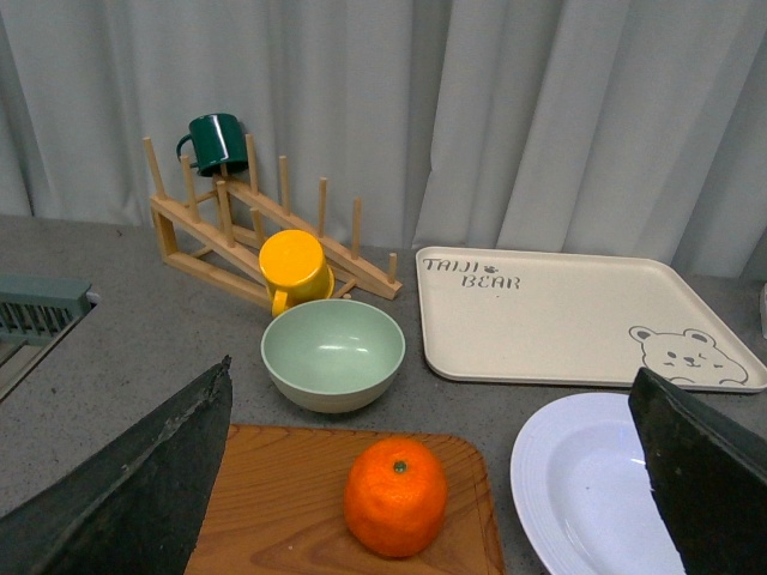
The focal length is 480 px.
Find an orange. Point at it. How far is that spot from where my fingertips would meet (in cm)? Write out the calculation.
Where the fingertips would meet: pixel (431, 382), depth ≈ 10.2 cm
Orange: pixel (396, 496), depth ≈ 30.7 cm
Ahead = object depth − fingertip depth = 30.7 − 10.2 = 20.5 cm
Right of the fingertips ≈ -0.2 cm
Down from the fingertips ≈ 11.1 cm
Total distance = √(ahead² + right² + down²) = √(20.5² + (-0.2)² + 11.1²) = 23.3 cm
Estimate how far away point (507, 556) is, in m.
0.35
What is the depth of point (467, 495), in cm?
38.6
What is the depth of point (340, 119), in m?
0.65
